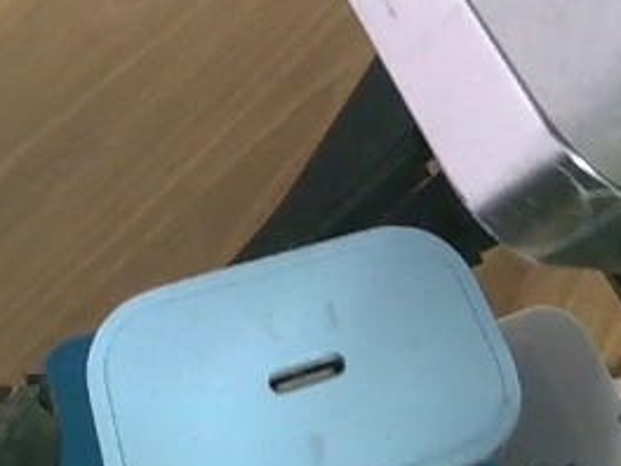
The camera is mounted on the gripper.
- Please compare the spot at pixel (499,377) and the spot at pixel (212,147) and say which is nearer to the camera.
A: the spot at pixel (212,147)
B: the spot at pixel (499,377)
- B
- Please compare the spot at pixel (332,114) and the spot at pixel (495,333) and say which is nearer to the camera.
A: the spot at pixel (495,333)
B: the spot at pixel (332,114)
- A
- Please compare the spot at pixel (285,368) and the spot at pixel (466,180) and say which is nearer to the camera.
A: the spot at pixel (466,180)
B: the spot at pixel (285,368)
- A
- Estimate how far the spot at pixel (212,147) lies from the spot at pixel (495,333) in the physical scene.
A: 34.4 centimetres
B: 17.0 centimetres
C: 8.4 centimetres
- B
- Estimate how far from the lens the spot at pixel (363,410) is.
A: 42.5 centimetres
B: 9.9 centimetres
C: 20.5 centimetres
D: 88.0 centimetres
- B
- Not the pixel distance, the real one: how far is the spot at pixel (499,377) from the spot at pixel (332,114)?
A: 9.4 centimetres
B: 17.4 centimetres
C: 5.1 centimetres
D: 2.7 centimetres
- B
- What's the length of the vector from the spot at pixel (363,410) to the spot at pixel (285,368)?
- 0.9 centimetres.
